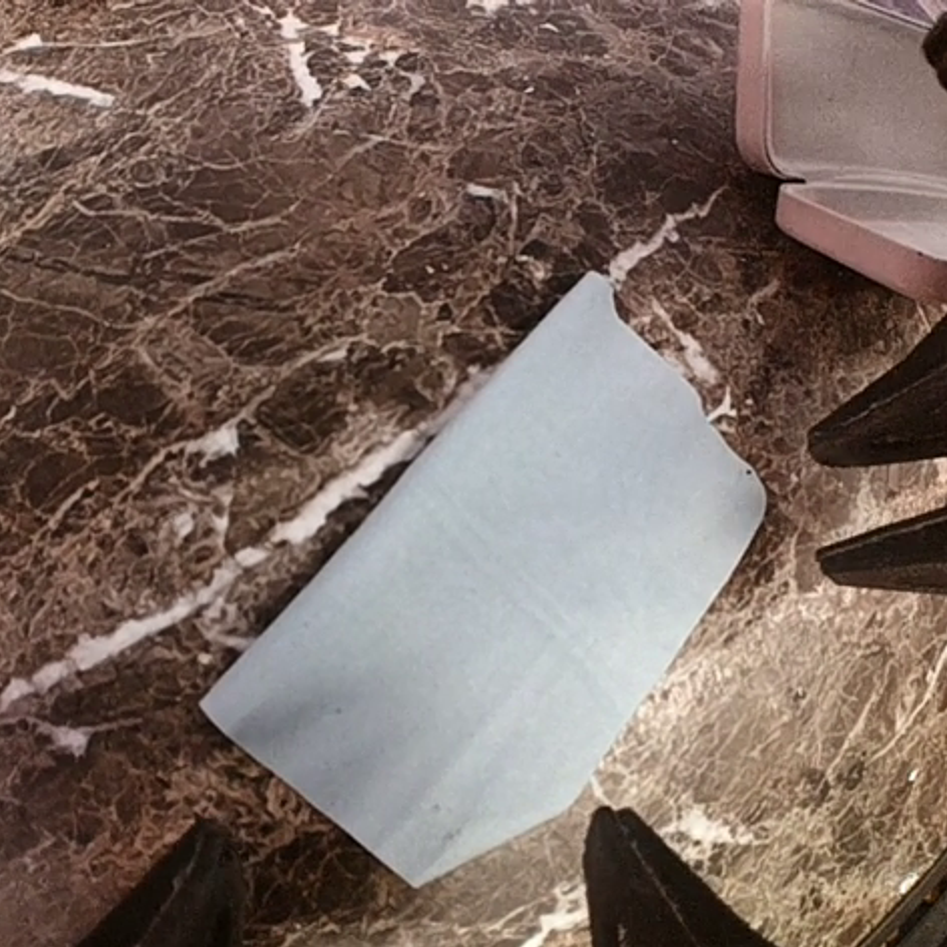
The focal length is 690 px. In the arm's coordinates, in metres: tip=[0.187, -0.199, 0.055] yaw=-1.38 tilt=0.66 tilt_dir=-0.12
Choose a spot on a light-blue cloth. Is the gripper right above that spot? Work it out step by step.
Light-blue cloth: pixel (446, 683)
Spot straight below the gripper: (365, 785)
Error right in the image ≈ 0.017 m
Error up in the image ≈ 0.021 m
Image right, in the arm's axes = (cos(yaw), sin(yaw)) = (cos(-1.38), sin(-1.38)) = (0.190, -0.982)
Image up, in the arm's axes = (-sin(yaw), cos(yaw)) = (0.982, 0.190)
Move = error right × image right + error up × image up = 0.017 × (0.190, -0.982) + 0.021 × (0.982, 0.190) = (0.024, -0.013) m
Goal = tip + move = (0.187, -0.199) + (0.024, -0.013) = (0.211, -0.212) m
Distance to move = √(0.024² + (-0.013)²) = 0.027 m
Lined up (within 0.02 m)? 0.027 ≥ 0.02, so no
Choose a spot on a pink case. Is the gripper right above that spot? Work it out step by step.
Pink case: pixel (847, 115)
Spot straight below the gripper: (365, 785)
Error right in the image ≈ 0.164 m
Error up in the image ≈ 0.195 m
Image right, in the arm's axes = (cos(yaw), sin(yaw)) = (cos(-1.38), sin(-1.38)) = (0.190, -0.982)
Image up, in the arm's axes = (-sin(yaw), cos(yaw)) = (0.982, 0.190)
Move = error right × image right + error up × image up = 0.164 × (0.190, -0.982) + 0.195 × (0.982, 0.190) = (0.223, -0.124) m
Goal = tip + move = (0.187, -0.199) + (0.223, -0.124) = (0.410, -0.323) m
Distance to move = √(0.223² + (-0.124)²) = 0.255 m
Lined up (within 0.02 m)? 0.255 ≥ 0.02, so no
